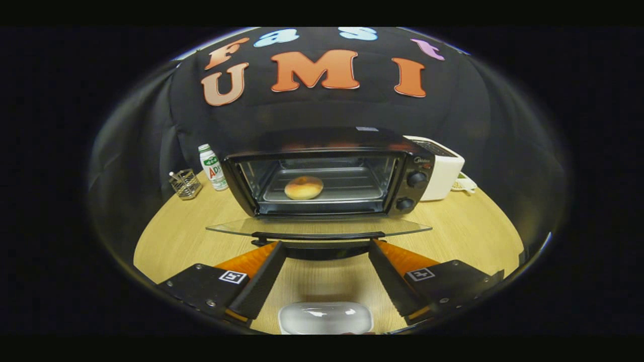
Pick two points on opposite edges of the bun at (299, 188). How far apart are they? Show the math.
Actual span ~ 7.8 cm
Edges: (285, 188), (323, 188)
Apparent span = 323 - 285 = 38 px
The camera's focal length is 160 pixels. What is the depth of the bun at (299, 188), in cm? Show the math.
Distance from the camera = focal length * actual span / apparent span = 160 * 7.8 / 38 = 32.8 cm
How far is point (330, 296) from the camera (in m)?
0.203
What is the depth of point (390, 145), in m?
0.265
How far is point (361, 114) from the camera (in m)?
0.643
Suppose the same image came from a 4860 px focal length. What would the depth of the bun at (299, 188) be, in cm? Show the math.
Distance from the camera = focal length * actual span / apparent span = 4860 * 7.8 / 38 = 997.6 cm
